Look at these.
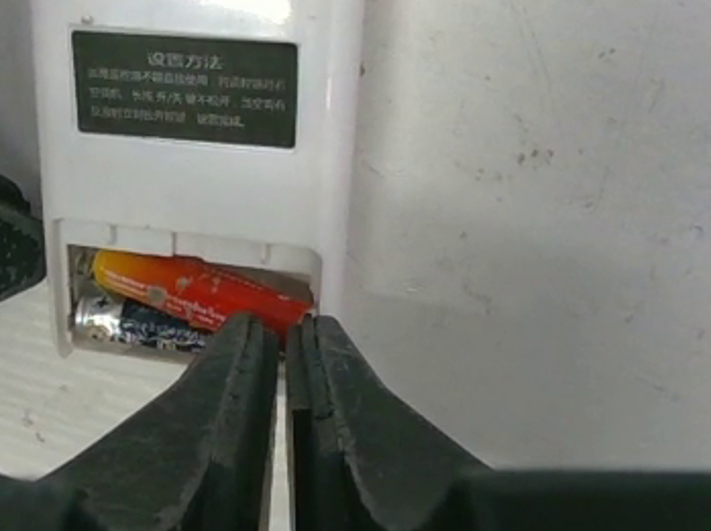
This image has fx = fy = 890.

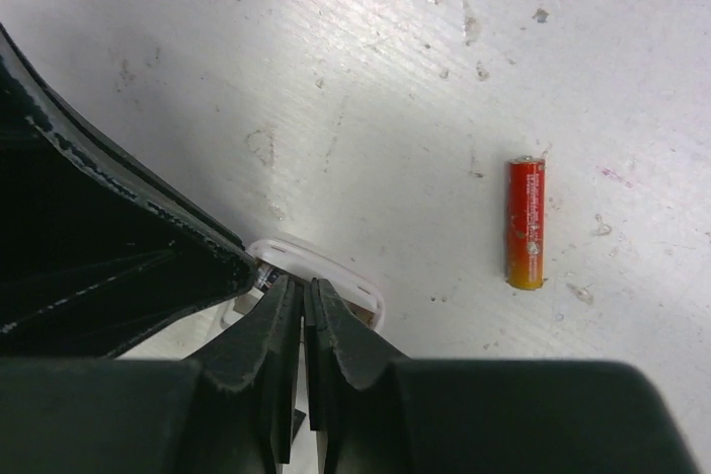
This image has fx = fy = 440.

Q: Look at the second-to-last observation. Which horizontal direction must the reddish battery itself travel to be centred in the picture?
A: right
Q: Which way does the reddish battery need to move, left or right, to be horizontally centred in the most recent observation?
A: left
